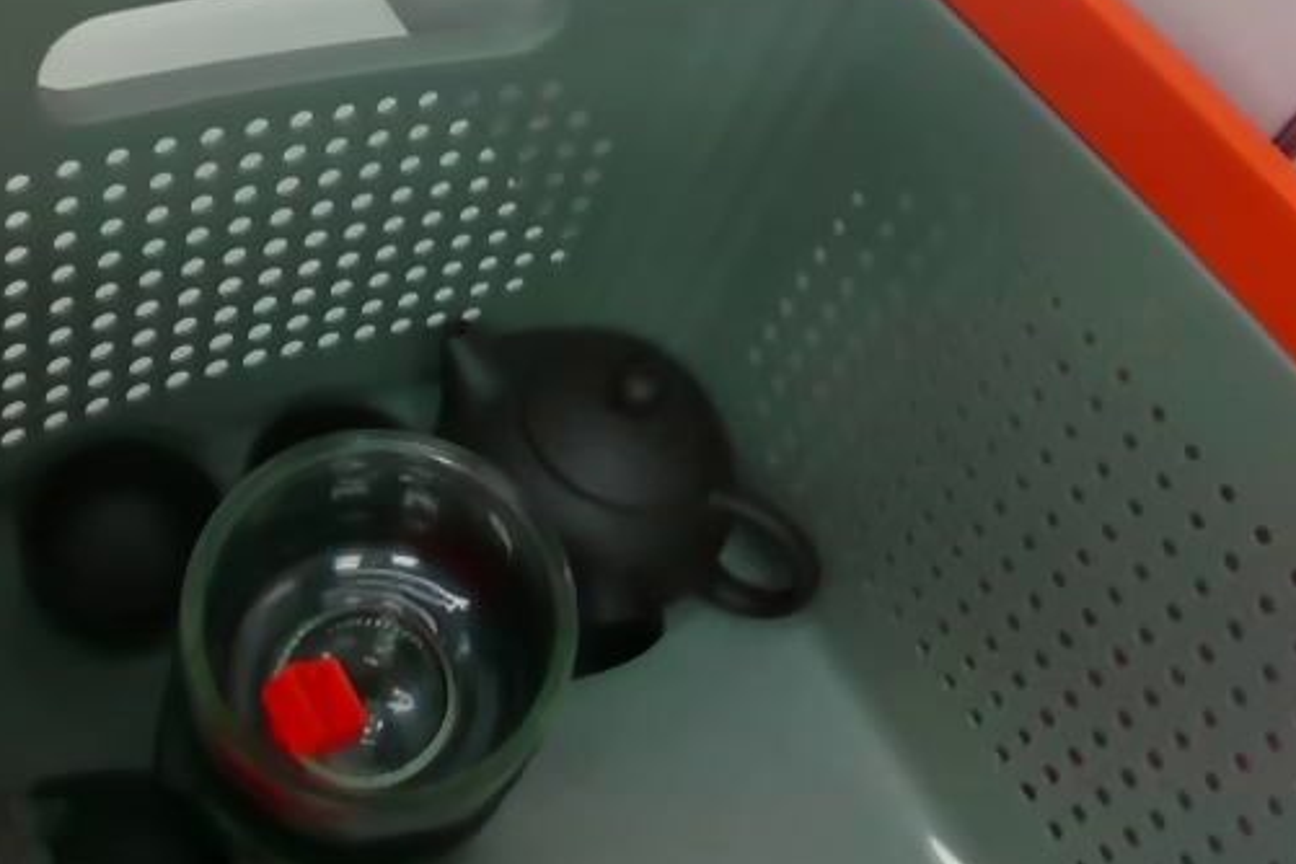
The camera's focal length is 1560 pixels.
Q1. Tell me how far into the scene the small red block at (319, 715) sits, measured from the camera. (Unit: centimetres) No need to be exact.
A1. 34cm.

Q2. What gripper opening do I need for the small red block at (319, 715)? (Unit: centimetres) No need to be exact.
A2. 2cm.

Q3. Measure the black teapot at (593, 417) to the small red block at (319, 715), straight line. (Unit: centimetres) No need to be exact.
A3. 10cm.

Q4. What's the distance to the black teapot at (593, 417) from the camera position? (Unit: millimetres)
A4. 387mm.

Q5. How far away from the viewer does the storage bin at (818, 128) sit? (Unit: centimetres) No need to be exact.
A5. 37cm.

